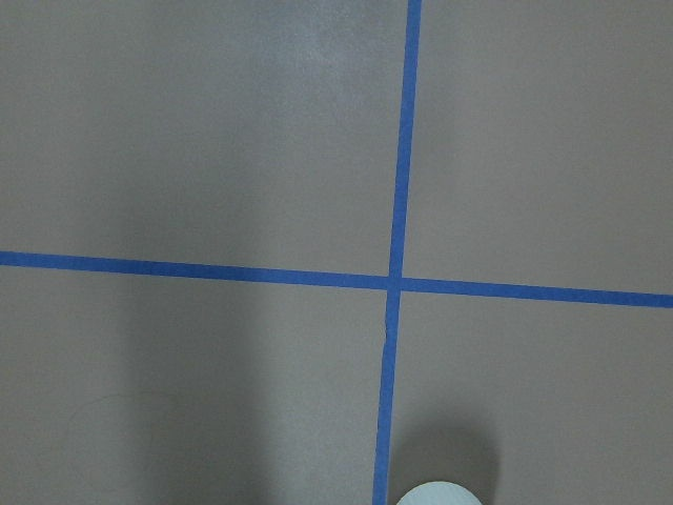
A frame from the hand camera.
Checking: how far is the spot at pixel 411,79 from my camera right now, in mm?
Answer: 355 millimeters
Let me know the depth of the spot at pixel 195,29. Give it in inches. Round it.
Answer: 14 inches
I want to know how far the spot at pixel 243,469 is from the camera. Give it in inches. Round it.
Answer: 14 inches
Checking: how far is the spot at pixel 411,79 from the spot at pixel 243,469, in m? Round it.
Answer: 0.31 meters
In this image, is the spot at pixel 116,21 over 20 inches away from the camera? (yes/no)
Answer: no
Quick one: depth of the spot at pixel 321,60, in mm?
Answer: 353 millimeters
